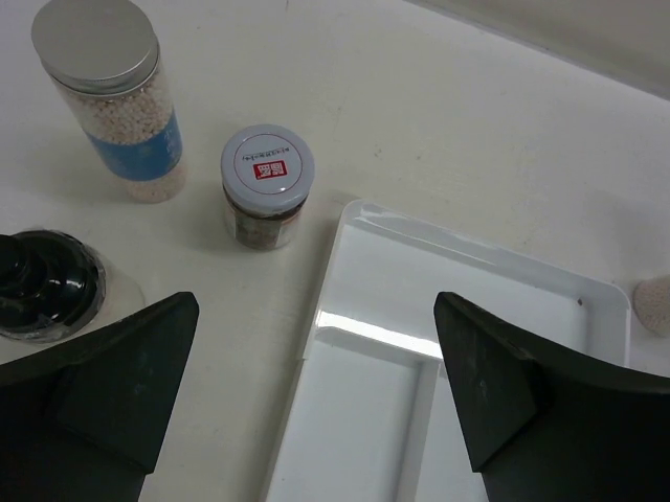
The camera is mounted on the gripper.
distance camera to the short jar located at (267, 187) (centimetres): 26
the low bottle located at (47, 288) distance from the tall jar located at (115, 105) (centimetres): 10
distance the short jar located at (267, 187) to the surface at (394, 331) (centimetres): 17
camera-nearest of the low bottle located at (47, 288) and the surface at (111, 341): surface at (111, 341)
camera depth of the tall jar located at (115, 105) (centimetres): 22
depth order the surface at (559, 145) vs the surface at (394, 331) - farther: surface at (559, 145)
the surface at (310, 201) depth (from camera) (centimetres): 37
